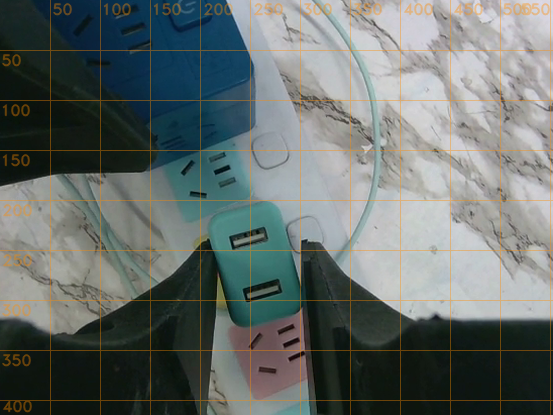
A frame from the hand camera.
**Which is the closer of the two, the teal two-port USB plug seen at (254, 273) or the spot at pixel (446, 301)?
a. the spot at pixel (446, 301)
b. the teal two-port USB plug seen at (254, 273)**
b. the teal two-port USB plug seen at (254, 273)

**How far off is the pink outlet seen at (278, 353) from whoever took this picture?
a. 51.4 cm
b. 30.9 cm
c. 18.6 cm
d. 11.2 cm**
c. 18.6 cm

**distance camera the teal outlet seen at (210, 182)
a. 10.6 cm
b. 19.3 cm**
b. 19.3 cm

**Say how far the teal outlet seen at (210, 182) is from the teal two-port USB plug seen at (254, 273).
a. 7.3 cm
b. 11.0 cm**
a. 7.3 cm

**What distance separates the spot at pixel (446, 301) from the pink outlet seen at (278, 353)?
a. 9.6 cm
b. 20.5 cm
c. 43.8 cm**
a. 9.6 cm

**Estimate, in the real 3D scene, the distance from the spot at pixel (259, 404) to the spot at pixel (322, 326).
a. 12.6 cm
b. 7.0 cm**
a. 12.6 cm

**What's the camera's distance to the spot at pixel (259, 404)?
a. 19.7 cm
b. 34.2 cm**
a. 19.7 cm

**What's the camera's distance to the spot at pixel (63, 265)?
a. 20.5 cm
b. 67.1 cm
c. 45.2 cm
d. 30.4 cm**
a. 20.5 cm

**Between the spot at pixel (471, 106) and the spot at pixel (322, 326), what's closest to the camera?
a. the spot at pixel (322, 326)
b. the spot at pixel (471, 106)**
a. the spot at pixel (322, 326)

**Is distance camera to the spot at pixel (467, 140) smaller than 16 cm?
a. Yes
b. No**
b. No

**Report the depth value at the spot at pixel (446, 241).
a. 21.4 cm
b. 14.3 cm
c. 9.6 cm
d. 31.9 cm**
a. 21.4 cm

